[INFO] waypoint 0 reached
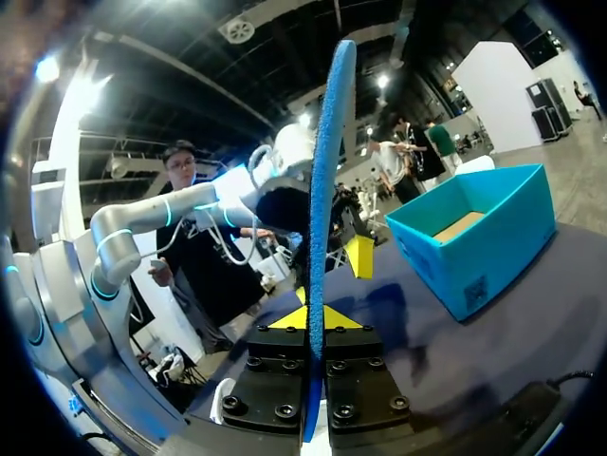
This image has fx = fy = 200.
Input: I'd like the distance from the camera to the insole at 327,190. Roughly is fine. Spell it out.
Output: Seven centimetres
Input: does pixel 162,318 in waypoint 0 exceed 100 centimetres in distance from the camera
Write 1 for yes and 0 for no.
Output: 1
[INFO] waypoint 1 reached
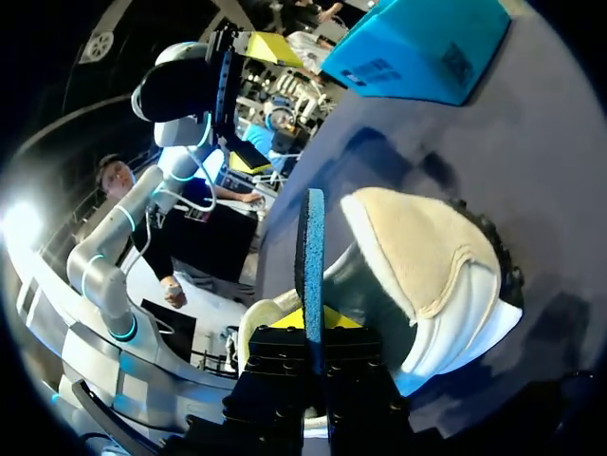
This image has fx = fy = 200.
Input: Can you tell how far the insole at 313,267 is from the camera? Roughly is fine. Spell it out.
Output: Eight centimetres
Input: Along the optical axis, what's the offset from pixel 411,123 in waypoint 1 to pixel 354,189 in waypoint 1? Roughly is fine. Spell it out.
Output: Eight centimetres
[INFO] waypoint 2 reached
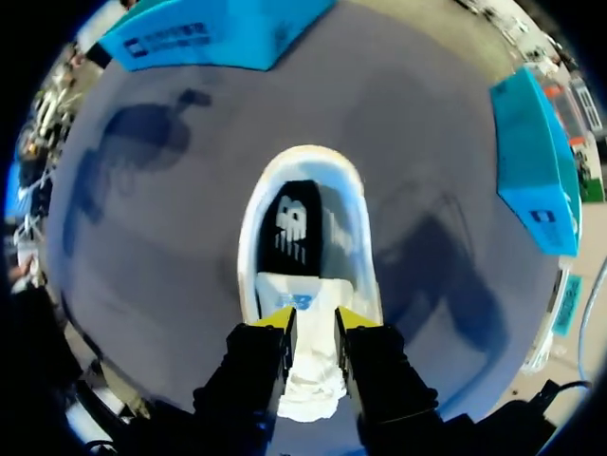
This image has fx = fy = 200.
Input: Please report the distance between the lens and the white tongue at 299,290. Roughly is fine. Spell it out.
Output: Twelve centimetres
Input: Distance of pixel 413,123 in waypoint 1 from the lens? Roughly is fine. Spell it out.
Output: Twenty-three centimetres
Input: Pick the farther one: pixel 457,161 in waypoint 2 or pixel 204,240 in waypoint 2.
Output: Pixel 457,161 in waypoint 2
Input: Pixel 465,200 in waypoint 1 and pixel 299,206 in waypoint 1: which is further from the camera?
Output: Pixel 299,206 in waypoint 1
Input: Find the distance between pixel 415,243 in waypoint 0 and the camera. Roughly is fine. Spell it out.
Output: Thirty-three centimetres
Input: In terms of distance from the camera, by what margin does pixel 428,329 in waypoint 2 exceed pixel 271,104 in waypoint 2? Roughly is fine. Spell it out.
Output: Three centimetres
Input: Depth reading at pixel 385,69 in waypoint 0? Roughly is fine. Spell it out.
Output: Four hundred seventy-three centimetres
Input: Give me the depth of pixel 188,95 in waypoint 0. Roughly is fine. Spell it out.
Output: Three hundred nine centimetres
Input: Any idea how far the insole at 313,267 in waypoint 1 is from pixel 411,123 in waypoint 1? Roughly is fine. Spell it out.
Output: Twenty-seven centimetres
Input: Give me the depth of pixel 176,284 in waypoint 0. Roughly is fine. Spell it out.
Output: Two hundred forty-nine centimetres
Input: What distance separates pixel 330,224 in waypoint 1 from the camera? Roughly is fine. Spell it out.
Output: Thirty-four centimetres
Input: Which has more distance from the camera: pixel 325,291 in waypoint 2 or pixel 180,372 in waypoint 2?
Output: Pixel 180,372 in waypoint 2
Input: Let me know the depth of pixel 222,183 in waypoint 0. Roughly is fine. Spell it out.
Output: One hundred seventy-nine centimetres
